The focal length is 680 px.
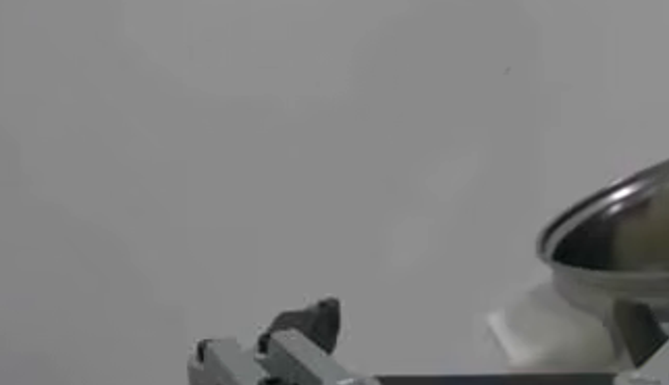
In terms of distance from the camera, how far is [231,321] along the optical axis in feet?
2.238

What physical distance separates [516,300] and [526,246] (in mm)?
311

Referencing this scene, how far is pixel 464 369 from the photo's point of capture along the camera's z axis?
26.29 inches

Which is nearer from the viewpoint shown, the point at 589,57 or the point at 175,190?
the point at 589,57

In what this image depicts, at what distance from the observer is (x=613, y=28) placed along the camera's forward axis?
24.29 inches

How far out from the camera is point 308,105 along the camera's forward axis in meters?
0.653

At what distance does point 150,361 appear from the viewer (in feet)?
2.275

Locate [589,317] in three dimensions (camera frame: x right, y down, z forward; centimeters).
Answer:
(11.1, 5.5, 28.9)

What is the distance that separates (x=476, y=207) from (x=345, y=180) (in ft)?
0.420

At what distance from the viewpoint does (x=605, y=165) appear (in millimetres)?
632

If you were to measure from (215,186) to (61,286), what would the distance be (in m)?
0.172

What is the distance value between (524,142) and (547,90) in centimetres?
5.5

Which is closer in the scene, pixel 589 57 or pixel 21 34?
pixel 589 57

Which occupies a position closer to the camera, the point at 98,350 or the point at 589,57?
the point at 589,57

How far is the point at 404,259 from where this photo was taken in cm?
66.1

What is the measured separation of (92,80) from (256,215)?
0.196 meters

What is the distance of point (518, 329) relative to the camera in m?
0.320

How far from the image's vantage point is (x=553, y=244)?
36.7 centimetres

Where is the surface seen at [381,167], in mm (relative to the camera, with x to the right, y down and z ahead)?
(46, -24, 653)

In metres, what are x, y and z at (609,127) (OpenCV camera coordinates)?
(0.266, -0.061, 0.628)

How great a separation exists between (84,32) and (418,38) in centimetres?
31.0
